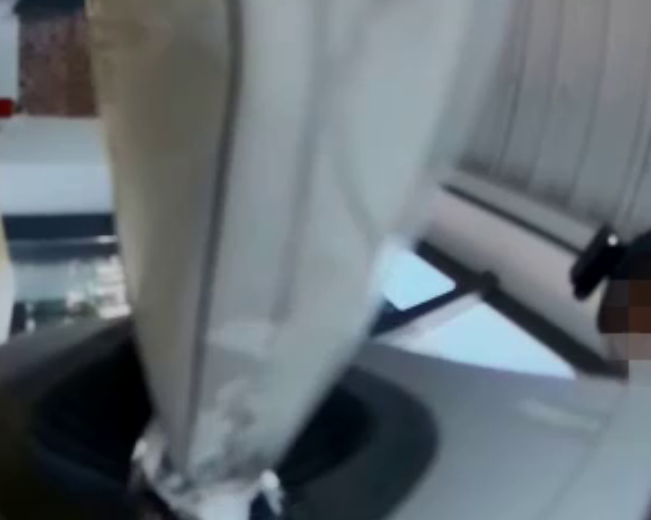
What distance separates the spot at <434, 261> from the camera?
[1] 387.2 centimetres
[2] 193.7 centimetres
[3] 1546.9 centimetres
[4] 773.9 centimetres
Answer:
[2] 193.7 centimetres
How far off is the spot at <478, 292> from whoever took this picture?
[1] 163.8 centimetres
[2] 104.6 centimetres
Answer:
[1] 163.8 centimetres
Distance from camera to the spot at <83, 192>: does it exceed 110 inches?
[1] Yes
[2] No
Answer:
[2] No
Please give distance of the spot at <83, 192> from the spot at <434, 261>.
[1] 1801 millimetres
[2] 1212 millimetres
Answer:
[1] 1801 millimetres
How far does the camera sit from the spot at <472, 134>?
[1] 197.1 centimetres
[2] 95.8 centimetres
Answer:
[1] 197.1 centimetres
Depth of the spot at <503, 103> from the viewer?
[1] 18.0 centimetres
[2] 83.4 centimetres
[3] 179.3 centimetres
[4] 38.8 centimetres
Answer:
[3] 179.3 centimetres
